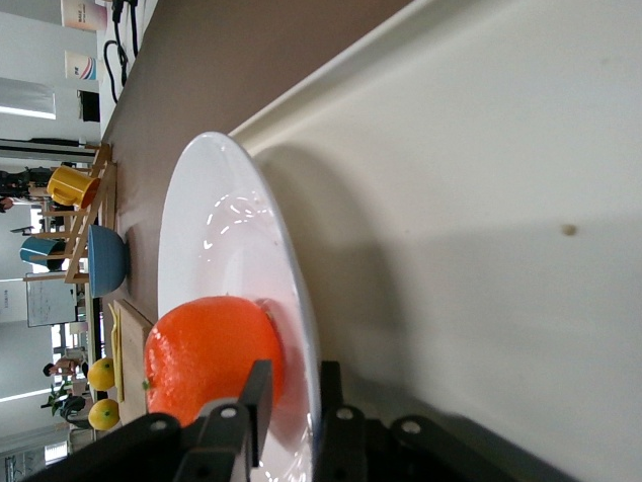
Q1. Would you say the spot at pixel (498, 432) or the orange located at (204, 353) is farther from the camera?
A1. orange located at (204, 353)

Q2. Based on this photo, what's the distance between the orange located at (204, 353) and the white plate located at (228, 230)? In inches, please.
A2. 3.8

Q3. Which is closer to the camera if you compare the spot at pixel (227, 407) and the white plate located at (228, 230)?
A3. spot at pixel (227, 407)

